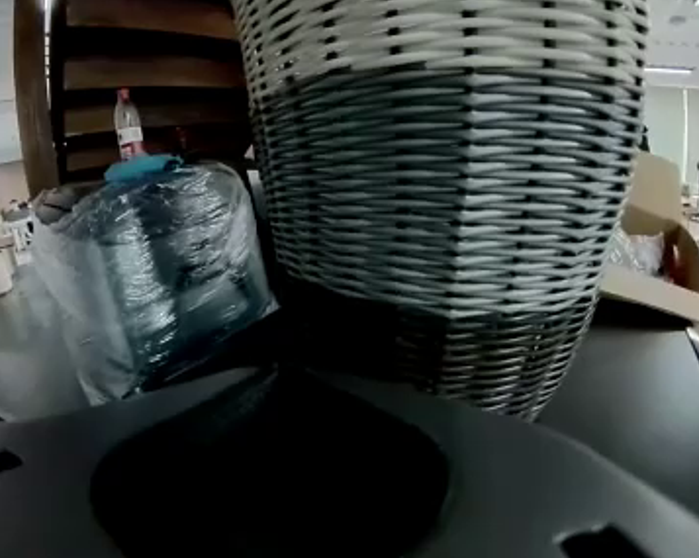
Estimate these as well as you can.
### Given the basket near (455,104) and the spot at pixel (192,4), return the one closer to the camera. Answer in a sentence.
In the depth comparison of the basket near (455,104) and the spot at pixel (192,4), the closer one is the basket near (455,104).

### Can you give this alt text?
A woven basket stands beside a plastic-wrapped bundle, with a bottle and wooden slats behind.

### What's the z-distance of the spot at pixel (512,310) from the camera? Answer in a sentence.
Seen from the camera, the spot at pixel (512,310) lies at a depth of 18.6 centimetres.

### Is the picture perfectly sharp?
No, it looks somewhat soft and grainy, with dark areas near the bottom.

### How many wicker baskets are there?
Just one

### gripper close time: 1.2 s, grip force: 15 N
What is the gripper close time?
The gripper close time is 1.2 s.

